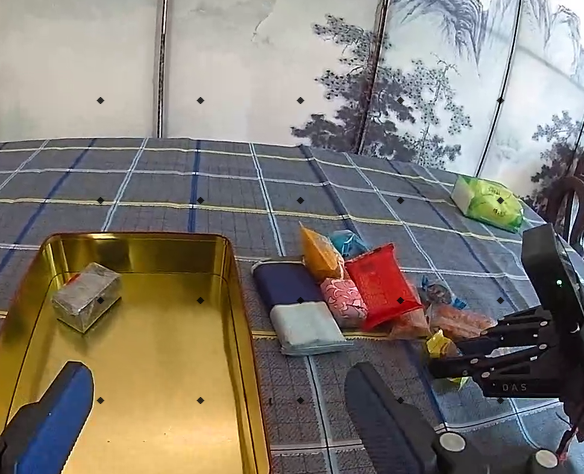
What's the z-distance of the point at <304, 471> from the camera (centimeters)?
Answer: 21.5
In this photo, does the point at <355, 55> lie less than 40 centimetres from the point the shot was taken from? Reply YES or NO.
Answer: NO
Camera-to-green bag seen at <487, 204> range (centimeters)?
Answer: 62.5
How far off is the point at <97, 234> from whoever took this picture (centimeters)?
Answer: 30.9
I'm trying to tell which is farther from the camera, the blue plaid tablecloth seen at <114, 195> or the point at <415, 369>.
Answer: blue plaid tablecloth seen at <114, 195>
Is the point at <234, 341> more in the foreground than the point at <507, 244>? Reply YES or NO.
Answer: YES
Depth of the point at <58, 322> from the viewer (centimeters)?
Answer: 26.7
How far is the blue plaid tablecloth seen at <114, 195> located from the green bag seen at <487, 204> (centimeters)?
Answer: 63.3
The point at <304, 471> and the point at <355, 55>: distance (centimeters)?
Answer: 85.4
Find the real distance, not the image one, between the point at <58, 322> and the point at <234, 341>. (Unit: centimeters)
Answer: 15.5
